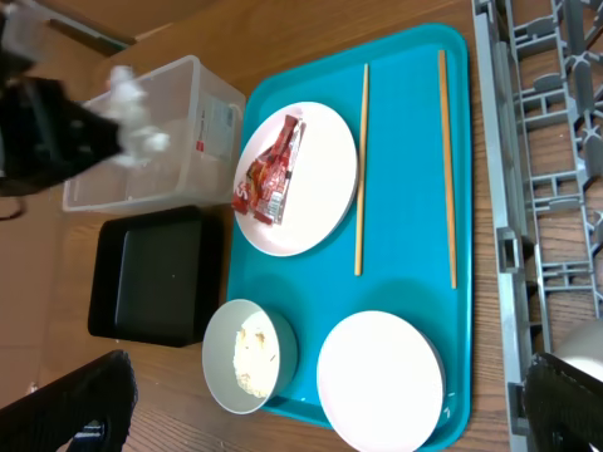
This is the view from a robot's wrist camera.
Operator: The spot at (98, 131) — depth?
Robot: 13.9 inches
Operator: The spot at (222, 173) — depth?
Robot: 21.4 inches
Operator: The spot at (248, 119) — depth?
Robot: 22.2 inches
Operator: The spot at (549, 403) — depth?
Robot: 3.2 inches
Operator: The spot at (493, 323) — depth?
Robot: 13.2 inches
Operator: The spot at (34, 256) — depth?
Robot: 33.7 inches
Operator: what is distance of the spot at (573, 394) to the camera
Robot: 2.9 inches
